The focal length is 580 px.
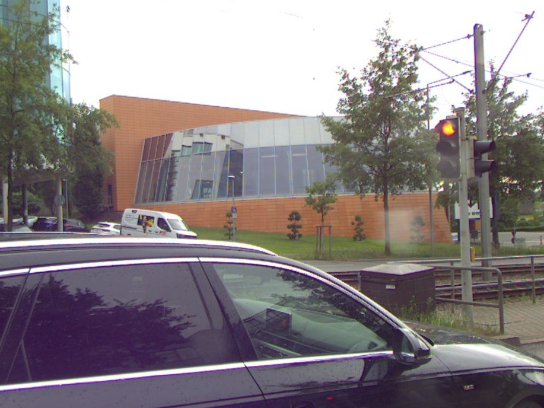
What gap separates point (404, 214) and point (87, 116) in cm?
3795

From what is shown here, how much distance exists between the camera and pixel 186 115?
2711 inches

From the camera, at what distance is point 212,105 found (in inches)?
2827

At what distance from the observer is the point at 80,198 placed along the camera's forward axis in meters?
58.6

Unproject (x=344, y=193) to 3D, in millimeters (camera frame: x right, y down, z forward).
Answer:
(6296, -913, 55218)

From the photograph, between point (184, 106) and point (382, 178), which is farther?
point (184, 106)

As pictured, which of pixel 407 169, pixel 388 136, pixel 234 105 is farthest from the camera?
pixel 234 105

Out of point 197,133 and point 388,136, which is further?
point 197,133

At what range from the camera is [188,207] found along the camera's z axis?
5638 cm

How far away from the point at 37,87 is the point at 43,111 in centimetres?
285

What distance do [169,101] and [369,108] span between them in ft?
118

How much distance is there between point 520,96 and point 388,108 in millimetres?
13362

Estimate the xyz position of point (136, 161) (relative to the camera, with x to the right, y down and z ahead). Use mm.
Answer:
(-15070, -4553, 63188)

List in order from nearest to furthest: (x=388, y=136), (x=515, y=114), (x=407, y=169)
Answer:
(x=407, y=169)
(x=388, y=136)
(x=515, y=114)

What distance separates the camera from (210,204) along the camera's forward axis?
55413 millimetres

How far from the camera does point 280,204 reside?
5419cm

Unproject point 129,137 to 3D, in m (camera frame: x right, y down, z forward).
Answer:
(-15.69, -7.09, 62.67)

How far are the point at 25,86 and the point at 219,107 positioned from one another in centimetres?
5165

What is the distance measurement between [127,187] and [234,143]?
14040mm

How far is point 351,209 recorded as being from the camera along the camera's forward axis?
5492 cm

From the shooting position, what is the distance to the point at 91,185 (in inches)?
2316

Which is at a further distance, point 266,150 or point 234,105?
point 234,105

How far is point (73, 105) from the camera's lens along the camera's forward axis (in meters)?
24.4
